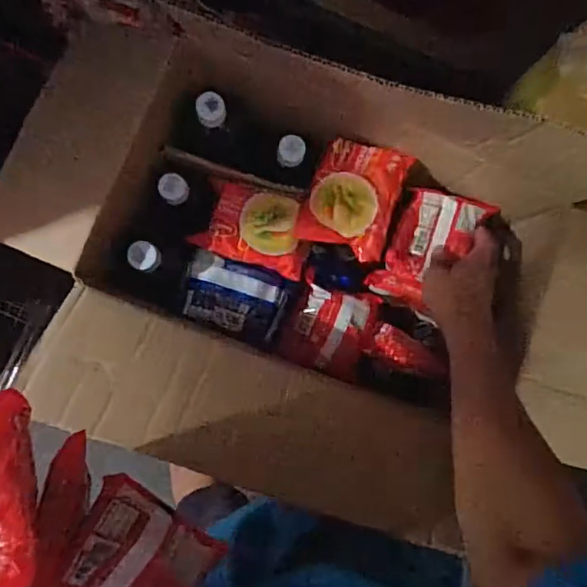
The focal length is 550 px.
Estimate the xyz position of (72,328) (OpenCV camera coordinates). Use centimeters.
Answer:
(-19.4, 3.1, 48.6)

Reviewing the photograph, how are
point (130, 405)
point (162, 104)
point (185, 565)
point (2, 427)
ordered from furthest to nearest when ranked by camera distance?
point (162, 104) > point (130, 405) > point (185, 565) > point (2, 427)

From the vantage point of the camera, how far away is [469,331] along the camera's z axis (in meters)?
0.52

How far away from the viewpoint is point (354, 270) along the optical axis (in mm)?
686

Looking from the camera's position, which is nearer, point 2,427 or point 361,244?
point 2,427

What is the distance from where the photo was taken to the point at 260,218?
2.032 feet

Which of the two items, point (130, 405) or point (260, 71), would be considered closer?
point (130, 405)

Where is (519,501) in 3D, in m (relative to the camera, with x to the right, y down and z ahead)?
(0.161, 0.148, 0.394)

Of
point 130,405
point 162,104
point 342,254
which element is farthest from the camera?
point 342,254

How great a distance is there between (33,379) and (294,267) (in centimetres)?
28.8

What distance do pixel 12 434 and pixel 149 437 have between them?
0.437 ft

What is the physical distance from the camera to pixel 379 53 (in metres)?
0.57

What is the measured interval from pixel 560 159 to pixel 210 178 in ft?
1.23

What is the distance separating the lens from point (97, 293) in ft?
1.69

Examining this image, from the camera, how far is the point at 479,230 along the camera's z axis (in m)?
0.63

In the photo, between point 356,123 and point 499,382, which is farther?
point 356,123

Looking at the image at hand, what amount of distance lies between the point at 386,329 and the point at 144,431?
31.5 centimetres

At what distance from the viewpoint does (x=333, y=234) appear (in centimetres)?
62.3

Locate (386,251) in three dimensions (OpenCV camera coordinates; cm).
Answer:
(11.0, -5.0, 65.8)

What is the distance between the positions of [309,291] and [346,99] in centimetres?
21.6

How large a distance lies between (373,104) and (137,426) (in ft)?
1.30

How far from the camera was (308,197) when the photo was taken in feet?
2.06

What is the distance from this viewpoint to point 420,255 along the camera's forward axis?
639mm
